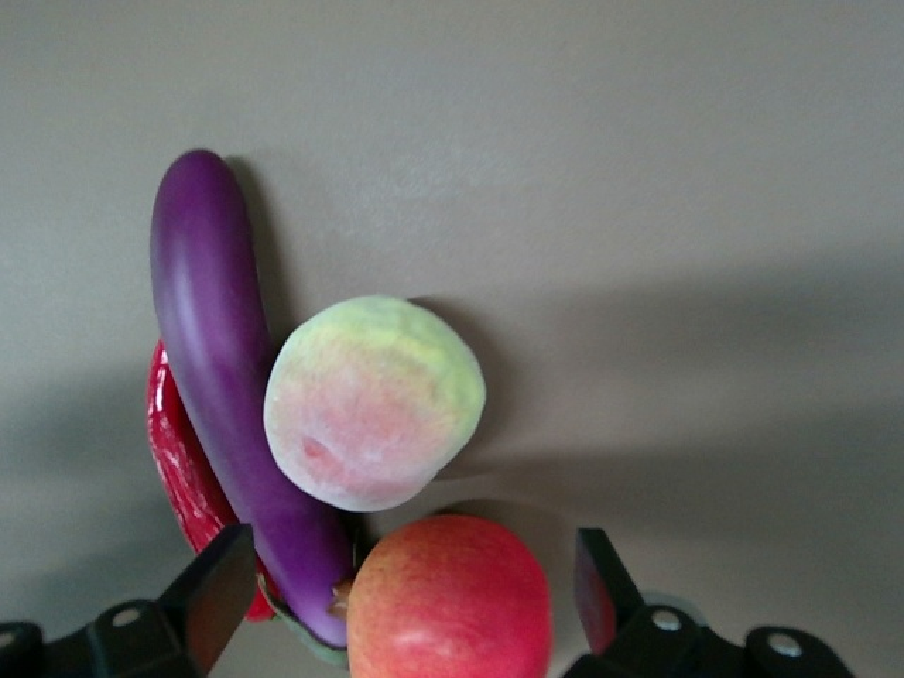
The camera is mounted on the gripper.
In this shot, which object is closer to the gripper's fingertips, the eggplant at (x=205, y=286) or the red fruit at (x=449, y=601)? the red fruit
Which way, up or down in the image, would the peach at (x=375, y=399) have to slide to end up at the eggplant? up
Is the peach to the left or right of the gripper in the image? left
